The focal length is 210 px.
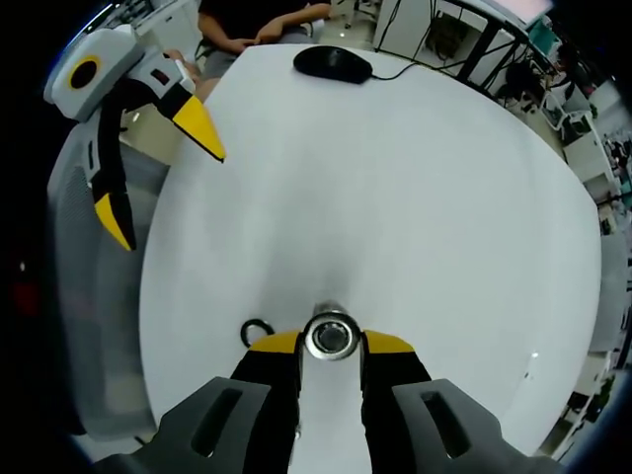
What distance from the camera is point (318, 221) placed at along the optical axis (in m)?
0.195

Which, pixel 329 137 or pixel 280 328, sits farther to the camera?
pixel 329 137

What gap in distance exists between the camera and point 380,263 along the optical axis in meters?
0.190

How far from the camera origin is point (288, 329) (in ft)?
0.594

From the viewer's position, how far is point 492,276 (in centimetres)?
18.8

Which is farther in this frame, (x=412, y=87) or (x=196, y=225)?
(x=412, y=87)

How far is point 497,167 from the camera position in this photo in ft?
0.685

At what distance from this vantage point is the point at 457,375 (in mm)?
171

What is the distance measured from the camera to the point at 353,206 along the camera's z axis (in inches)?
7.78

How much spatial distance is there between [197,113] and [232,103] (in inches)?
6.78

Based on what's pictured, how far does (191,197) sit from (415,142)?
0.265 meters

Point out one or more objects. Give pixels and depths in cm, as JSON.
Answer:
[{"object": "big washer", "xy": [332, 336], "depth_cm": 12.5}]

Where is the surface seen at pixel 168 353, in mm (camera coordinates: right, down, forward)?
(-186, 134, 173)

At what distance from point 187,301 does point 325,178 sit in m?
0.195

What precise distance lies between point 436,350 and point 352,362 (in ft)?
0.305

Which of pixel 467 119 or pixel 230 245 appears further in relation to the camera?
pixel 467 119

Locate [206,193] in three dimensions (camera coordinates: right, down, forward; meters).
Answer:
(-0.128, -0.053, 0.200)

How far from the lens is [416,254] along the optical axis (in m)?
0.191
